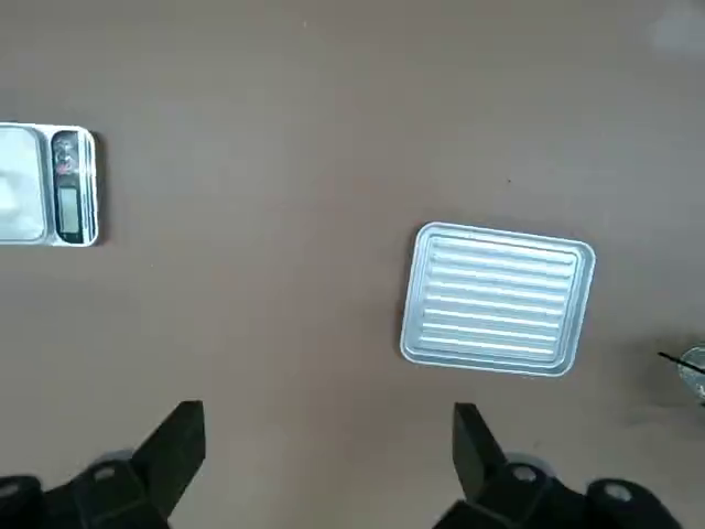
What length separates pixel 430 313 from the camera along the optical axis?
60.2 cm

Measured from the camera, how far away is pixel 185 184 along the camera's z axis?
55.8 cm

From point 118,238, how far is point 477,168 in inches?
19.26

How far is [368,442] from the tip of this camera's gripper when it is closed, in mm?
517

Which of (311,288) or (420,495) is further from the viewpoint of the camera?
(420,495)

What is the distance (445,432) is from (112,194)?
0.57 metres

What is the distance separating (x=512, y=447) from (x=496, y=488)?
0.63 m

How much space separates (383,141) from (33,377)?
22.75 inches

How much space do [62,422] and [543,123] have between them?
785 mm

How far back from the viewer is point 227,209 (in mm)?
566

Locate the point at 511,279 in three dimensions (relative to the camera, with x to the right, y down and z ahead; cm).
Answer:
(22.2, 1.2, 60.2)

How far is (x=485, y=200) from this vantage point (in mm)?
585

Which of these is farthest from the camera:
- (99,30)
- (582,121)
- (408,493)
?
(408,493)

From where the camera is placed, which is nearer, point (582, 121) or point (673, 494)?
point (582, 121)

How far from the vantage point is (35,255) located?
560mm

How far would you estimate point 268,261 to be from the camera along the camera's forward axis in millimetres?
580

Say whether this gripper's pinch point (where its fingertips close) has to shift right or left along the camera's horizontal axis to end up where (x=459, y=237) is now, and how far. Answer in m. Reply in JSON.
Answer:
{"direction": "right", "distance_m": 0.150}

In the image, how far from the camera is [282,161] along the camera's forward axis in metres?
0.56

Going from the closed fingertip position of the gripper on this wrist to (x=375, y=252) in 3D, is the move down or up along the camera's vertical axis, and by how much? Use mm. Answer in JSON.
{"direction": "up", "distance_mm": 75}

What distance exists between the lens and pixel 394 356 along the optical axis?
24.10 inches

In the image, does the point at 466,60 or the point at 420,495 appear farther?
the point at 420,495

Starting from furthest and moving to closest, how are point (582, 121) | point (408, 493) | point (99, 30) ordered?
point (408, 493), point (582, 121), point (99, 30)

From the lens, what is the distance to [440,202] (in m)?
0.58

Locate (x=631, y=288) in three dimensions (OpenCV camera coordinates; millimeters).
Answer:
(404, 26, 618)

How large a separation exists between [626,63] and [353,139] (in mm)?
381

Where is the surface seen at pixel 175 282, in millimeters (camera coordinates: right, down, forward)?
(-242, 16, 577)

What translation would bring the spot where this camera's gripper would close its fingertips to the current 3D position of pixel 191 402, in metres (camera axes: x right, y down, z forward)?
(-0.042, -0.010, -0.024)
